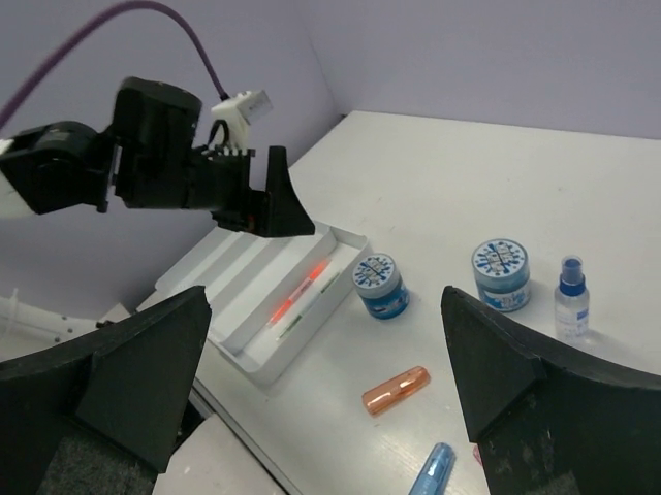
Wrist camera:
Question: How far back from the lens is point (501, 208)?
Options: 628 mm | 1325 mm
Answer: 628 mm

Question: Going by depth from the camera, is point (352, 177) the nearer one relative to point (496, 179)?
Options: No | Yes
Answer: No

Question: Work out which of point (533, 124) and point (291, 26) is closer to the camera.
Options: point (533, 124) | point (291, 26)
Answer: point (533, 124)

